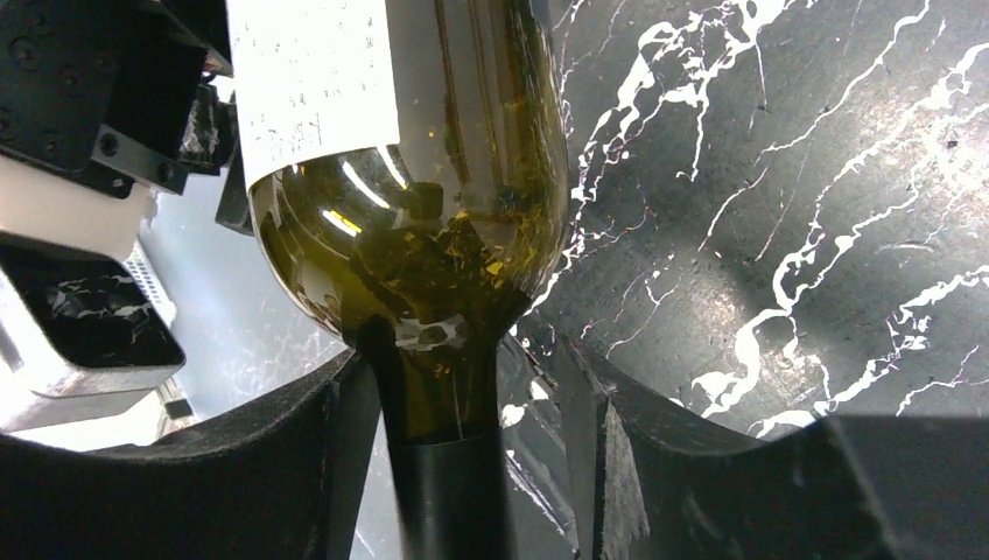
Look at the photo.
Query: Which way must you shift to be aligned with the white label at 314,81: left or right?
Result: left
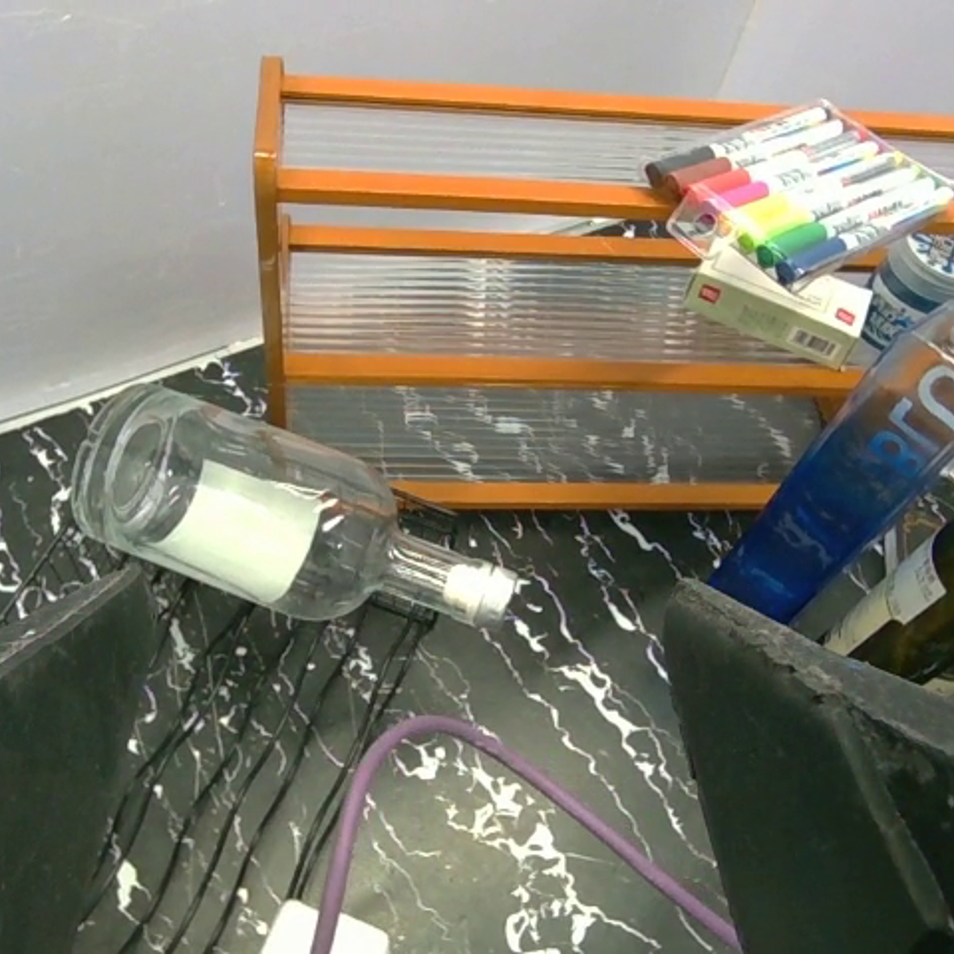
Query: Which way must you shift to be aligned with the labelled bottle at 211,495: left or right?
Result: left
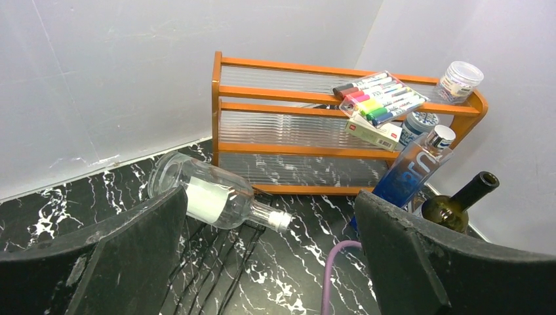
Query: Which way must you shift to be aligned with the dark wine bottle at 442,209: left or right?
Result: right
